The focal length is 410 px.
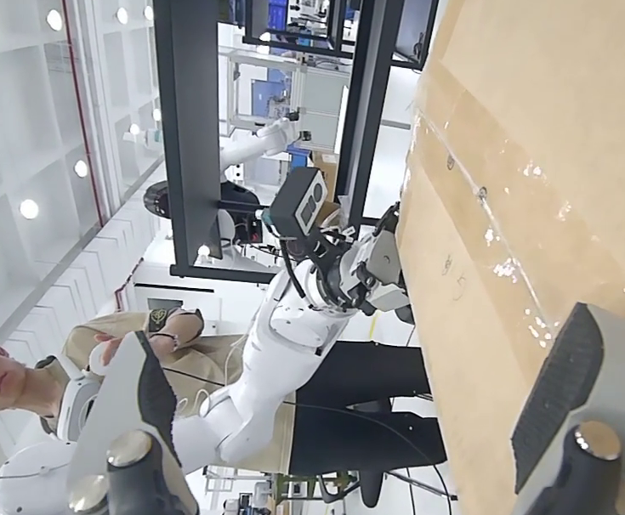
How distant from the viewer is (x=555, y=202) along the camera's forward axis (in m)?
0.126

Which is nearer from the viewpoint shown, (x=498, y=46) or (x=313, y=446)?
(x=498, y=46)

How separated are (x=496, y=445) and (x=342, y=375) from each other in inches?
29.65

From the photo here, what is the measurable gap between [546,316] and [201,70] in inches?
33.05

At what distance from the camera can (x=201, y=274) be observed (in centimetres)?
85.5

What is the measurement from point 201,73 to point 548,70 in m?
0.794

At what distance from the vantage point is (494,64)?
0.184 metres

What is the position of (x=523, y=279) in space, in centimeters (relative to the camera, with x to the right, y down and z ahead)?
(7.5, 0.9, 14.0)

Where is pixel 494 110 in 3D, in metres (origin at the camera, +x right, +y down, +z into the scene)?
(0.080, -0.066, 0.178)

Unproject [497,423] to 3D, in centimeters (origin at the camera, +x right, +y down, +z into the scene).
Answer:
(7.0, 6.5, 14.7)

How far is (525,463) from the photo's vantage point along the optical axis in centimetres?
7.5

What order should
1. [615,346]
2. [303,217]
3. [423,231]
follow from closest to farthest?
[615,346]
[423,231]
[303,217]

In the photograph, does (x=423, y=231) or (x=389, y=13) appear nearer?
(x=423, y=231)

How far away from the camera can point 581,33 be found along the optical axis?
12.4 cm

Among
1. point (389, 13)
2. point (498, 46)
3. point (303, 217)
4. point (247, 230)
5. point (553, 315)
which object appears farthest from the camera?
point (247, 230)

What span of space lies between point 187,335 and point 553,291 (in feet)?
3.154

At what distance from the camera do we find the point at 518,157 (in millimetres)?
153

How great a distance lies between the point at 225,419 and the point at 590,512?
626mm

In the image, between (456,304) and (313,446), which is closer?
(456,304)

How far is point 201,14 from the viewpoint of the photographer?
2.593ft

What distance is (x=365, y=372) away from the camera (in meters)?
0.879

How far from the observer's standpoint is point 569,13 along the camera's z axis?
0.131 metres

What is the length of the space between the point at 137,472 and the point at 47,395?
1.137 m
